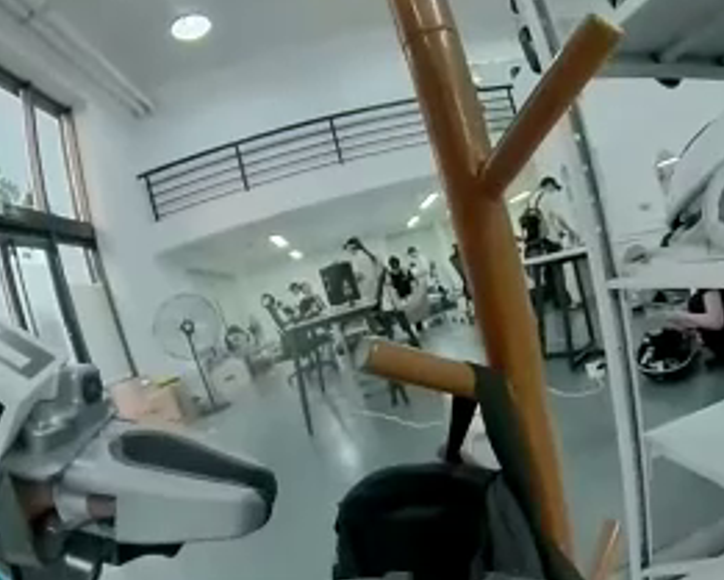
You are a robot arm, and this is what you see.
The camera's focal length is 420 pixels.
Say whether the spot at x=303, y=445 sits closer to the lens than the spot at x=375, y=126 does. yes
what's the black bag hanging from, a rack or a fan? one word Rack
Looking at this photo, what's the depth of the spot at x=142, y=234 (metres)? I'd say 5.51 metres.
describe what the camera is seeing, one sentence A wooden coat stand with a dark bag on it stands in front of a bright, high-ceilinged workspace with people at tables, a pedestal fan and a railed balcony, with part of a grey and white robot gripper at the left.
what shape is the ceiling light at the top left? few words Round, roughly a disc
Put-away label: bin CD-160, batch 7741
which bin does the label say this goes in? It goes in bin CD-160.
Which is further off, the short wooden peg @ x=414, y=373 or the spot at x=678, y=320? It's the spot at x=678, y=320.
